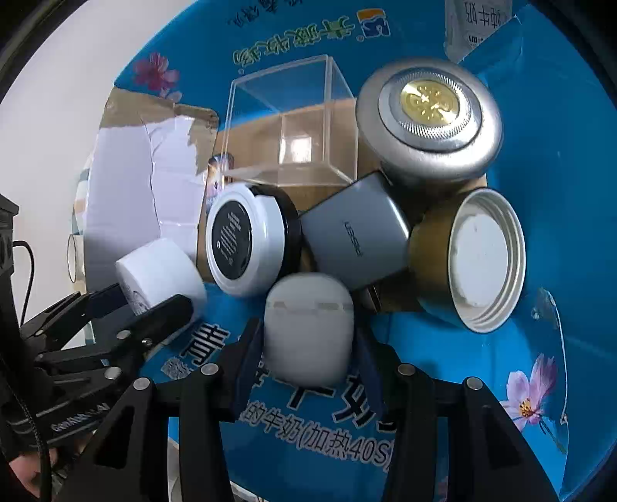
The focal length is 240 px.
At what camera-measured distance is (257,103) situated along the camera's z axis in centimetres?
18.0

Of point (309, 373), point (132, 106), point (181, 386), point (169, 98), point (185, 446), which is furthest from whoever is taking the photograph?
point (169, 98)

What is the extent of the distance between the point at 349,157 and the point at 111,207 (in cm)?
19.1

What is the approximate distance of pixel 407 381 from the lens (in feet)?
0.216

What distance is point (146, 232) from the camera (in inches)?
6.75

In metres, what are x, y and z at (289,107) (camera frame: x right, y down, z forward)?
(-0.015, -0.118, 0.170)

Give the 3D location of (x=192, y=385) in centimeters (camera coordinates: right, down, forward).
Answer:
(-3.8, 4.3, 6.1)

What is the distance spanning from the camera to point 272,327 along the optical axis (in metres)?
0.106

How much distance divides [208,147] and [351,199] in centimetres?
15.8

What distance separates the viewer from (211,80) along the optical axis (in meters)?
0.164

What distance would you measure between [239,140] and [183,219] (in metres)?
0.088

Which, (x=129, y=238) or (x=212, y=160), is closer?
(x=129, y=238)

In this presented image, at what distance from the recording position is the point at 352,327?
0.344ft

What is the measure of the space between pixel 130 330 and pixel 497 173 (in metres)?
0.226

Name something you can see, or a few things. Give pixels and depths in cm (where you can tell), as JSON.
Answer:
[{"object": "box", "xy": [559, 154]}, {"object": "white earbud case", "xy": [309, 336], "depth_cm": 10.3}, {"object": "grey charger", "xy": [354, 236]}]

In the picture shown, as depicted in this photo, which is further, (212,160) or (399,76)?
(212,160)

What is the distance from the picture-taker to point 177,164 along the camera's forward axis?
18.4cm

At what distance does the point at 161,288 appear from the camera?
0.127 m
